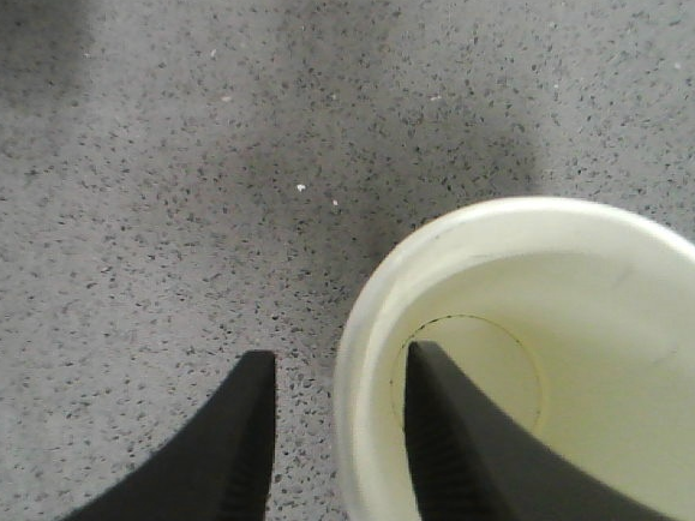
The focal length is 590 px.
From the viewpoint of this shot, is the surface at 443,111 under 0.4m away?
Yes.
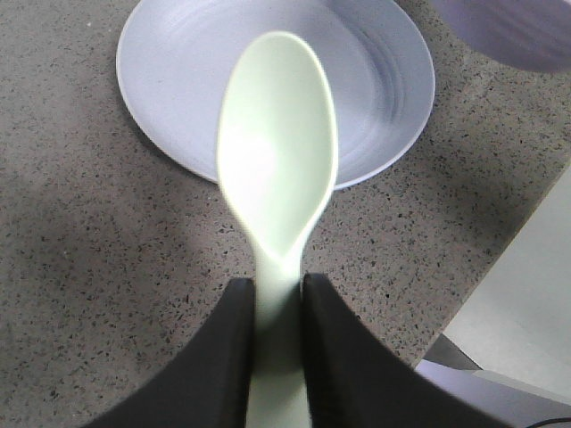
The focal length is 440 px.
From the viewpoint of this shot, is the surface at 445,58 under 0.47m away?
Yes.
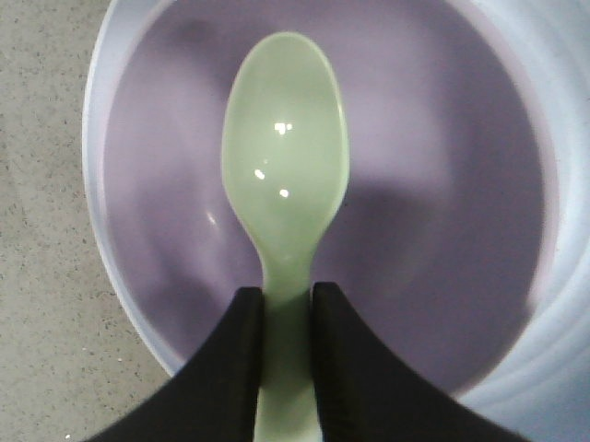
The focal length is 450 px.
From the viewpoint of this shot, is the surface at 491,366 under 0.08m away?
No.
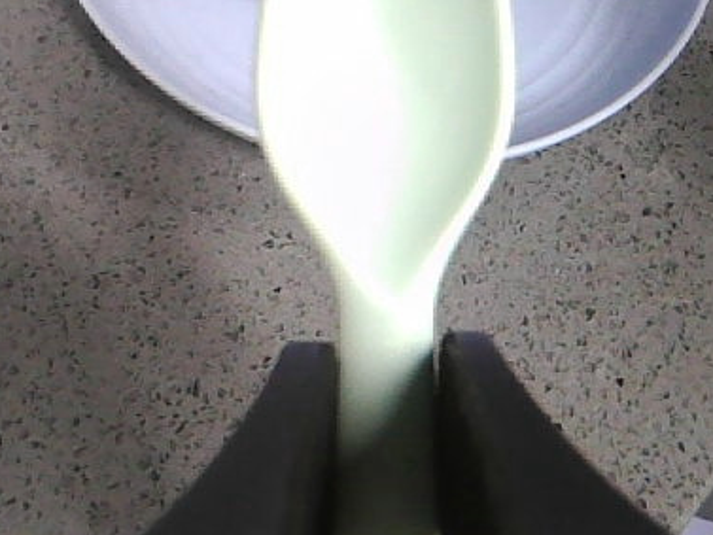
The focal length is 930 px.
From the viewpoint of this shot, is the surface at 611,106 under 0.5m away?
Yes.
